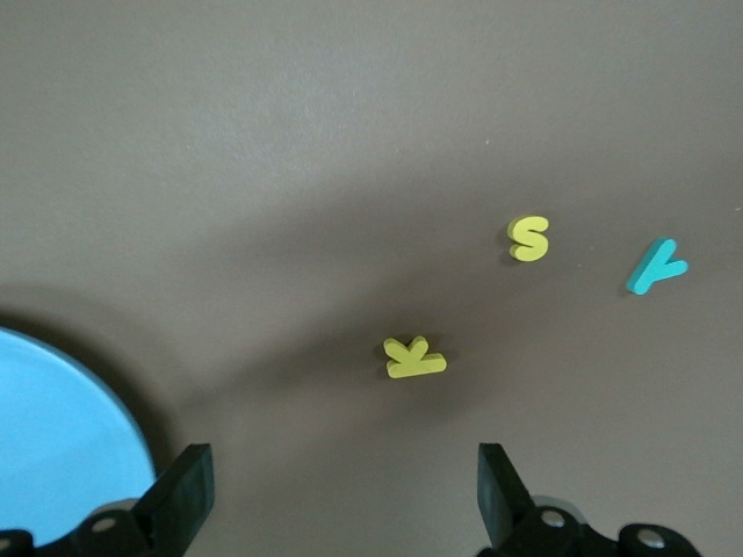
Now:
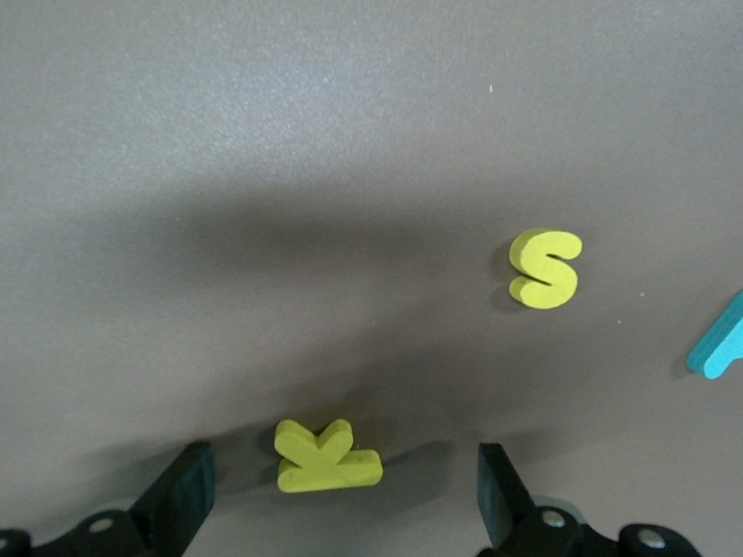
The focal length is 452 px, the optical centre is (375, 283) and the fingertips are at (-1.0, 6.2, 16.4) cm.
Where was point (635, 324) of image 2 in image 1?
[590, 266]
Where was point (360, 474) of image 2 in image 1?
[434, 365]
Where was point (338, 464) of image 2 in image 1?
[421, 360]
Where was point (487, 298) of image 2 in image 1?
[497, 259]
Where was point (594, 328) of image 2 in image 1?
[564, 270]
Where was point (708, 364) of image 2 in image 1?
[637, 286]
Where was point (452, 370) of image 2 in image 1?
[480, 303]
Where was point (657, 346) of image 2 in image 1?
[605, 278]
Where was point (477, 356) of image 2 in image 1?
[494, 293]
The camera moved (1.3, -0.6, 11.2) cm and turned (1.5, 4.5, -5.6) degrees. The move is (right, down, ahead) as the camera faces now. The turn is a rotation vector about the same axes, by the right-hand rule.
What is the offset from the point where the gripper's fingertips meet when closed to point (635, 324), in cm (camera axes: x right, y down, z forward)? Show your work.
Match in image 1: (590, 266)
Lens distortion: small
With the camera's turn undone = (590, 266) rotated by (-1.5, -4.5, 5.6) degrees = (548, 297)
Parallax in x = 548 - 635 = -87 px
Pixels from centre = 548 - 375 = 173 px
Depth = (focal length * move right - pixels from centre * move ahead) / parallax = (452 * 1.3 - 173 * 11.2) / (-87) = (587.6 - 1937.6) / (-87) = -1350 / (-87) = 15.5 cm
Right of the camera = (x - centre x) * depth / focal length = (635 - 375) * 15.5 / 452 = 8.9 cm
Down from the camera = (y - centre y) * depth / focal length = (324 - 283) * 15.5 / 452 = 1.4 cm
From the fingertips = (right, down, depth) - fingertips = (8.9, 1.4, 15.5) - (-1.0, 6.2, 16.4) = (9.9, -4.8, -0.9) cm
Would closing now pinch that exact spot? no
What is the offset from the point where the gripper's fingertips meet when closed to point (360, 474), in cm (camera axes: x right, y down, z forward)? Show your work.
Match in image 1: (434, 365)
Lens distortion: small
With the camera's turn undone = (434, 365) rotated by (-1.5, -4.5, 5.6) degrees = (390, 380)
Parallax in y = 380 - 474 = -94 px
Pixels from centre = 380 - 283 = 97 px
Depth = (focal length * move down - pixels from centre * move ahead) / parallax = (452 * (-0.6) - 97 * 11.2) / (-94) = (-271.2 - 1086.4) / (-94) = -1357.6 / (-94) = 14.4 cm
Right of the camera = (x - centre x) * depth / focal length = (360 - 375) * 14.4 / 452 = -0.5 cm
Down from the camera = (y - centre y) * depth / focal length = (474 - 283) * 14.4 / 452 = 6.1 cm
From the fingertips = (right, down, depth) - fingertips = (-0.5, 6.1, 14.4) - (-1.0, 6.2, 16.4) = (0.5, -0.1, -2.0) cm
Would closing now pinch that exact spot? yes
